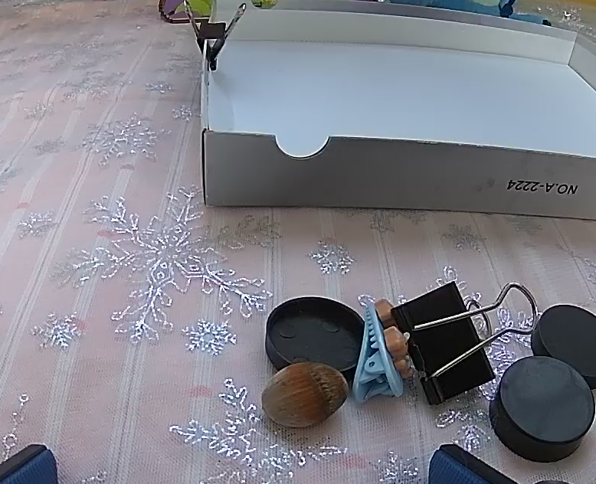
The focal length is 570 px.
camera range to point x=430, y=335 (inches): 6.8
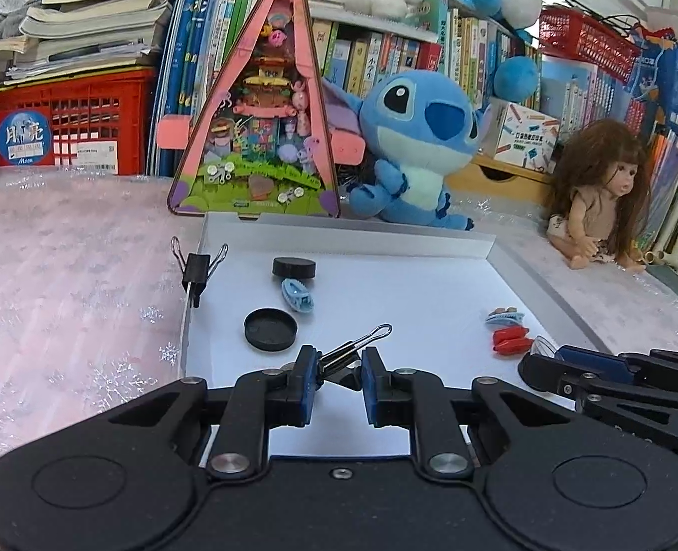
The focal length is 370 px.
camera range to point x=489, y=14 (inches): 17.5
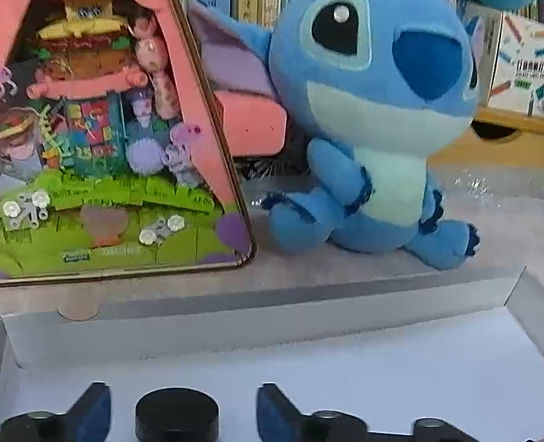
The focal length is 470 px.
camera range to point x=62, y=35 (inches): 8.3
